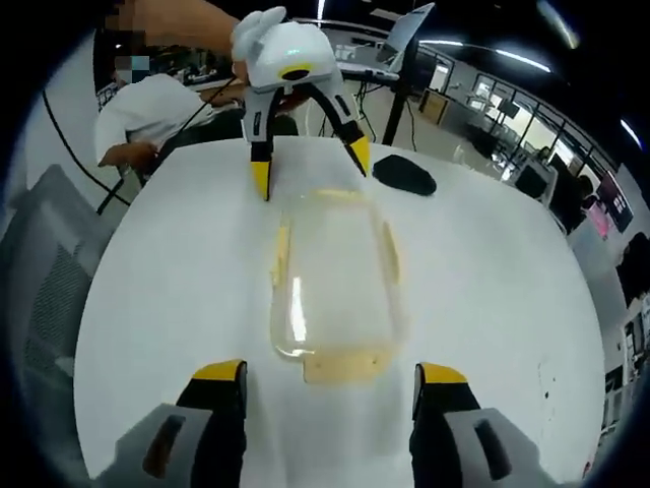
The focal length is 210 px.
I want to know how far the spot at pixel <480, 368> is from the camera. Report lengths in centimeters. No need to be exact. About 15 centimeters from the camera.
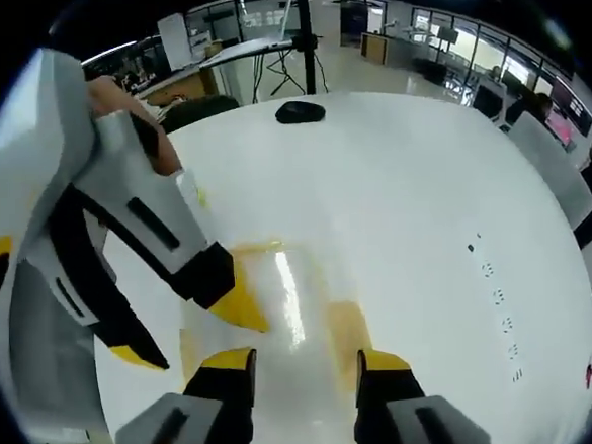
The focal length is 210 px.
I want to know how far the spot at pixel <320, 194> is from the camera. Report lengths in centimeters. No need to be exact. About 29 centimeters from the camera.
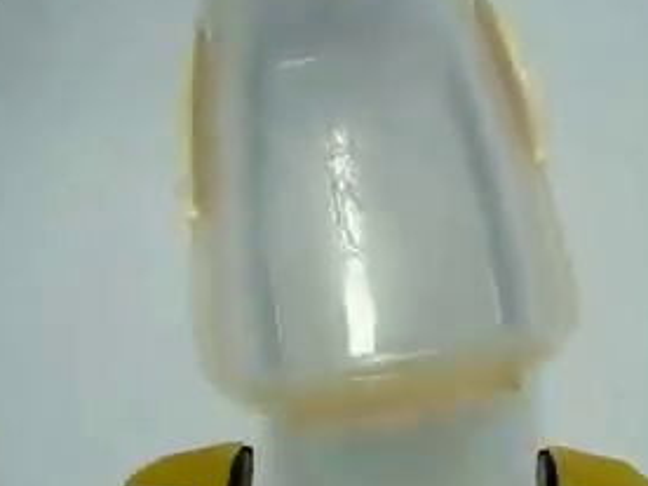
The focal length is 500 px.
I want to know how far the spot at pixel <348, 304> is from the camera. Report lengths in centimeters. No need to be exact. About 21 centimeters from the camera.
